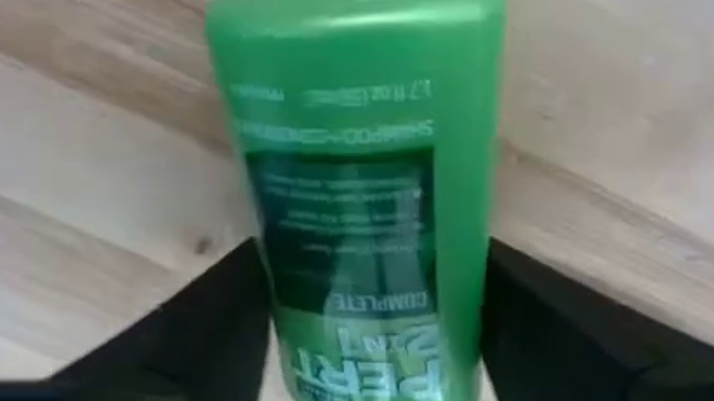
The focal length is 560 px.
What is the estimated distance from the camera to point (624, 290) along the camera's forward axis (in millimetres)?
113

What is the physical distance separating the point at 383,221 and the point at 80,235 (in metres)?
0.067

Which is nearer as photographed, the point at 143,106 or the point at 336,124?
the point at 336,124

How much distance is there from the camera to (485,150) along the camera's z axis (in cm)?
8.1

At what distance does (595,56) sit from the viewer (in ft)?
0.288

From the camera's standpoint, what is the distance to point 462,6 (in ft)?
0.226

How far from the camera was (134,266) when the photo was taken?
11.6 centimetres

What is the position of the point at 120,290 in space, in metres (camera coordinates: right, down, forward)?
(-0.051, 0.019, 0.120)

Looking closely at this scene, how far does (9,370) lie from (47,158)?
2.63 inches

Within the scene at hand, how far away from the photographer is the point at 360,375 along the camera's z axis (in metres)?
0.093

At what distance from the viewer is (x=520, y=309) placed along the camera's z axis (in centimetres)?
8.5

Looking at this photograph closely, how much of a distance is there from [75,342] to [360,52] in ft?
0.339

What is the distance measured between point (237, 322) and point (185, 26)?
4.7 cm

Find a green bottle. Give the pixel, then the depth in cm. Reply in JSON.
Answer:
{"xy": [367, 190], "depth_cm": 7.8}

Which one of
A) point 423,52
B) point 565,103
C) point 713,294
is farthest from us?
point 713,294

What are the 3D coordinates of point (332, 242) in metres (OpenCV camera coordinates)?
(-0.004, 0.006, 0.083)

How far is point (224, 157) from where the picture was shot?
10.1 cm

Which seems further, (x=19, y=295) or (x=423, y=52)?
(x=19, y=295)
